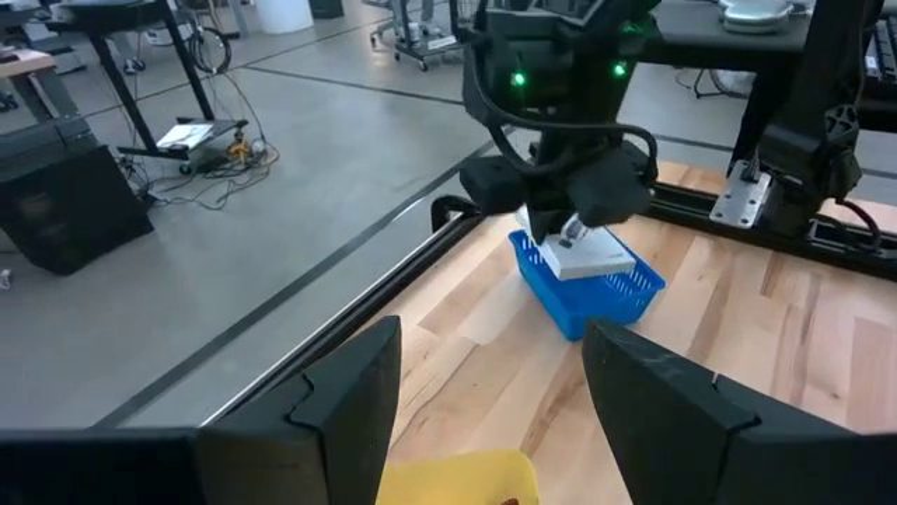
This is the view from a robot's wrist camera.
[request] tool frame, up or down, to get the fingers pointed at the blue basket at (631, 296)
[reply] down
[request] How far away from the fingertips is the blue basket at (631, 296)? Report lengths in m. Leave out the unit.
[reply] 0.385
